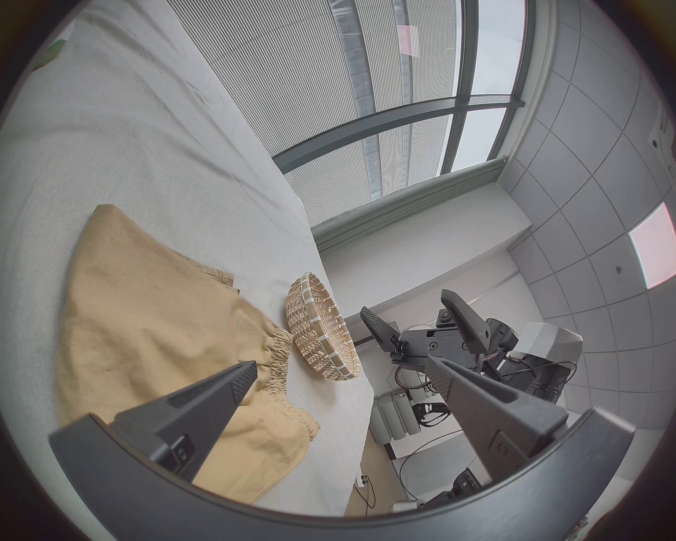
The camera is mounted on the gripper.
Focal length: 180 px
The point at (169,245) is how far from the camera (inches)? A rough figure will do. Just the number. 6
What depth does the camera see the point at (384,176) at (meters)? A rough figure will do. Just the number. 1.52
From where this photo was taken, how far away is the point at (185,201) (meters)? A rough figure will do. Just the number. 0.21
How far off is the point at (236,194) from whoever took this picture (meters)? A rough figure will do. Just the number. 0.37
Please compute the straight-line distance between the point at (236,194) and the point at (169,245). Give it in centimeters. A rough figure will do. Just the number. 26
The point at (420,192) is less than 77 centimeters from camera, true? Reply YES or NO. NO
